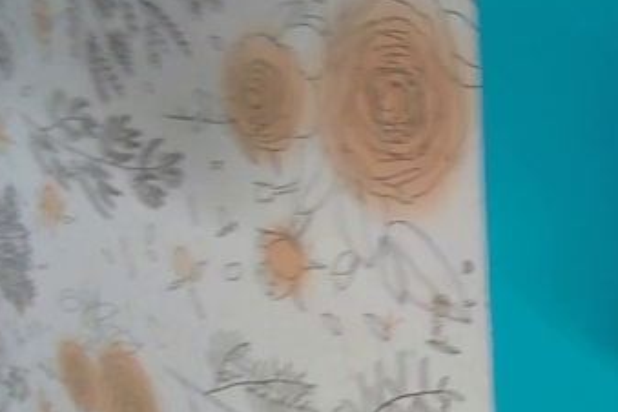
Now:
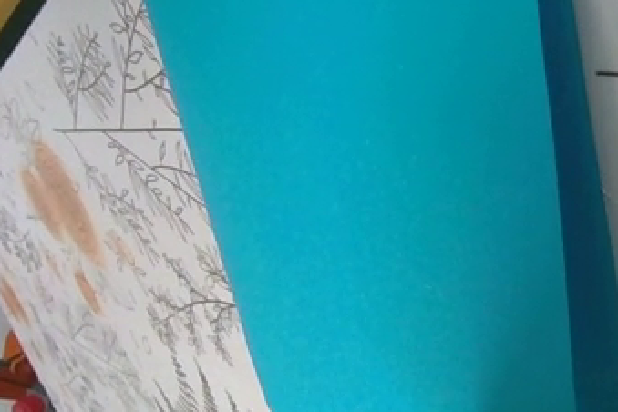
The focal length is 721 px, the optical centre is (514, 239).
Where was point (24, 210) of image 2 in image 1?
[37, 357]
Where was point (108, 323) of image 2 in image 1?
out of view
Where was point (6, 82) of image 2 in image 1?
[111, 289]
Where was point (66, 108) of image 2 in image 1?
[207, 377]
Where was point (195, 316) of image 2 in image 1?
out of view
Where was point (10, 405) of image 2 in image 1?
out of view
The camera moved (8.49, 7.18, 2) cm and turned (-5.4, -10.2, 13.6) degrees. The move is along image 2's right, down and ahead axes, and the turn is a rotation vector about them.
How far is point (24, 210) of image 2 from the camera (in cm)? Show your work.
Same point in image 1: (37, 357)
Lens distortion: small
Corrected for the turn = (37, 357) rotated by (5.4, 10.2, -13.6) degrees = (237, 364)
Shift in x = 237 - 24 = 213 px
Pixels from centre = 237 - 514 = -277 px
Depth = (focal length * move right - pixels from centre * move ahead) / shift = (721 * 8.49 - (-277) * 2) / 213 = (6121.29 - (-554)) / 213 = 6675.29 / 213 = 31.3 cm
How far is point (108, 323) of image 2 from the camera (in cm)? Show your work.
Same point in image 1: out of view, so can't triangulate
Depth: about 28.8 cm
